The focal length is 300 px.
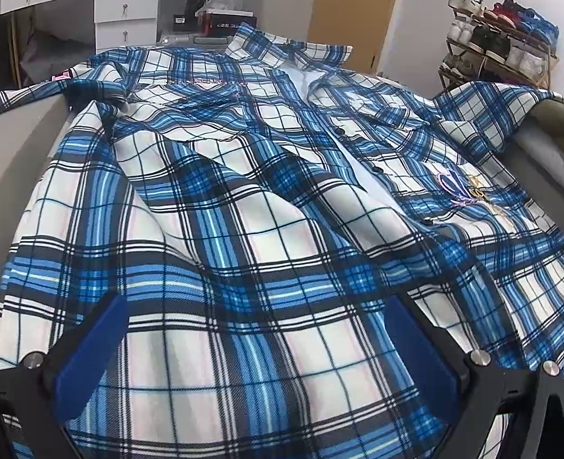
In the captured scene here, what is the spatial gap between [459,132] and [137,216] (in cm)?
42.4

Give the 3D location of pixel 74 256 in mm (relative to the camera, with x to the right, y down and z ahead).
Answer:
(-102, 15, 124)

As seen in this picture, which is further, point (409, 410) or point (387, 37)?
point (387, 37)

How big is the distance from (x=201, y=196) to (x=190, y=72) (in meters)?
0.281

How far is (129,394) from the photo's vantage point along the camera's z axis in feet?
0.314

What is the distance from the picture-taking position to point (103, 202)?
0.461 feet

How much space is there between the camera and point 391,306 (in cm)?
10.5

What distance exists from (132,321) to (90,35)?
1890 millimetres

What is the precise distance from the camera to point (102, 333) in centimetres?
8.0

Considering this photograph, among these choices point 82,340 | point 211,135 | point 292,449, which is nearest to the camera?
point 82,340

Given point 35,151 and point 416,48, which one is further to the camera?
point 416,48

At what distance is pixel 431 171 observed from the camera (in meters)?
0.299

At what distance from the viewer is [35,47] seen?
1.047m

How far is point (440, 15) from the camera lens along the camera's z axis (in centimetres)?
160.4

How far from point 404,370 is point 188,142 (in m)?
0.218

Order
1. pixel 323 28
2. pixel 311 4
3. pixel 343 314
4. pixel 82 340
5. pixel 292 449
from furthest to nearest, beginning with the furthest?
pixel 323 28
pixel 311 4
pixel 343 314
pixel 292 449
pixel 82 340

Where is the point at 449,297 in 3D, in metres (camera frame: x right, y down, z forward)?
(0.103, 0.043, 0.161)

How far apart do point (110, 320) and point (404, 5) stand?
109.58 inches

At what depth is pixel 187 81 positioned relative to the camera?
1.154 feet

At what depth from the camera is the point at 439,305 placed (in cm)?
16.0

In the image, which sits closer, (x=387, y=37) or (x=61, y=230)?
(x=61, y=230)

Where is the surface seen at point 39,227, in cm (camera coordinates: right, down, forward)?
(-12.5, 0.1, 12.0)

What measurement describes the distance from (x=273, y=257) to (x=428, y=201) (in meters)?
0.167
